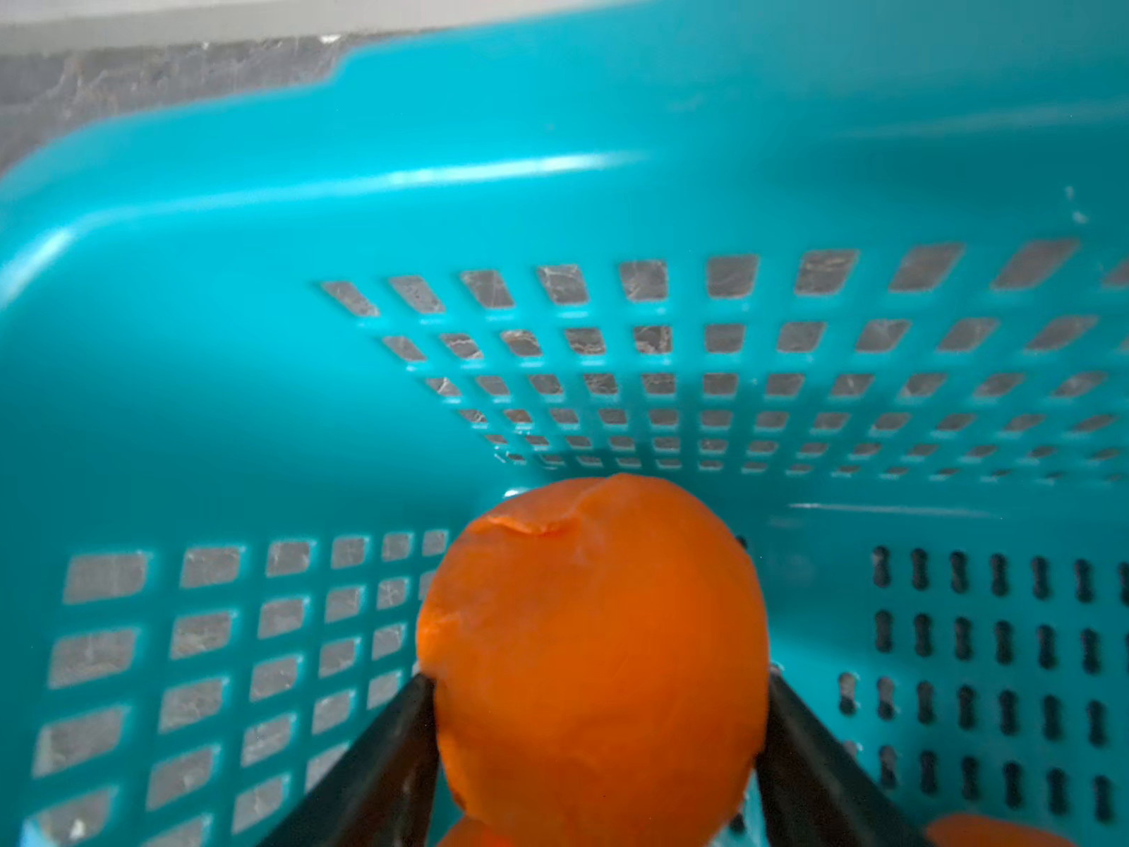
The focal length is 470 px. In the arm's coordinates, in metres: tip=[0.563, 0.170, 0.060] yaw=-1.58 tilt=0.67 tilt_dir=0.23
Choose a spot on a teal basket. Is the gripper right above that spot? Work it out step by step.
Teal basket: pixel (879, 269)
Spot straight below the gripper: (608, 694)
Offset right in the picture ≈ 0.039 m
Offset up in the picture ≈ 0.058 m
Picture right, in the arm's axes = (cos(yaw), sin(yaw)) = (cos(-1.58), sin(-1.58)) = (-0.009, -1.000)
Picture up, in the arm's axes = (-sin(yaw), cos(yaw)) = (1.000, -0.009)
Move = offset right × picture right + offset up × picture up = 0.039 × (-0.009, -1.000) + 0.058 × (1.000, -0.009) = (0.058, -0.040) m
Target = tip + move = (0.563, 0.170) + (0.058, -0.040) = (0.621, 0.130) m
Length of the move = √(0.058² + (-0.040)²) = 0.070 m
Lined up (within 0.02 m)? 0.070 ≥ 0.02, so no
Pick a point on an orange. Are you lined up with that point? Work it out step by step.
Orange: pixel (593, 633)
Spot straight below the gripper: (608, 694)
Offset right in the picture ≈ 0.002 m
Offset up in the picture ≈ 0.015 m
Picture right, in the arm's axes = (cos(yaw), sin(yaw)) = (cos(-1.58), sin(-1.58)) = (-0.009, -1.000)
Picture up, in the arm's axes = (-sin(yaw), cos(yaw)) = (1.000, -0.009)
Move = offset right × picture right + offset up × picture up = 0.002 × (-0.009, -1.000) + 0.015 × (1.000, -0.009) = (0.015, -0.002) m
Target = tip + move = (0.563, 0.170) + (0.015, -0.002) = (0.578, 0.168) m
Length of the move = √(0.015² + (-0.002)²) = 0.015 m
Lined up (within 0.02 m)? 0.015 < 0.02, so yes
